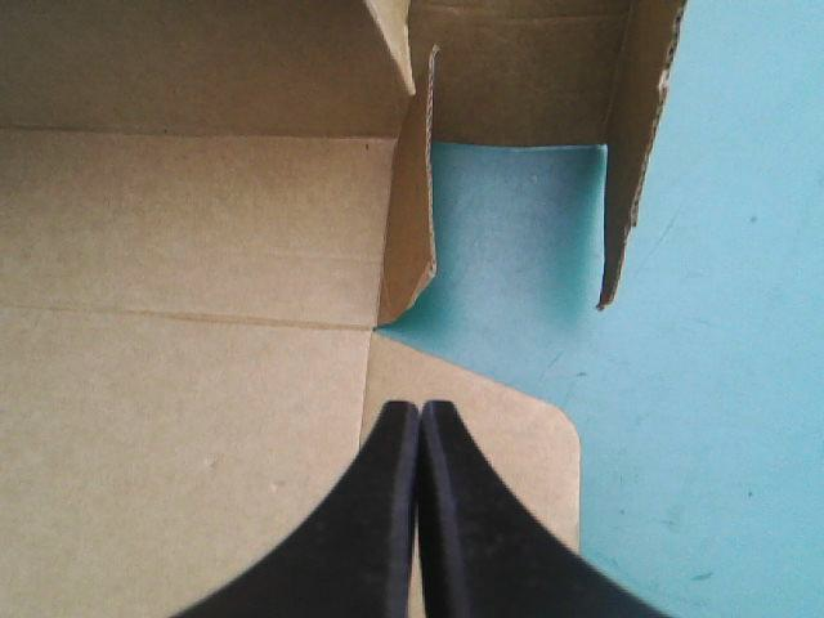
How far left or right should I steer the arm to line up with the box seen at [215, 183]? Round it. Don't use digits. Four inches left.
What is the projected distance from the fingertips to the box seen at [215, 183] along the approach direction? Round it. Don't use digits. Nine inches.
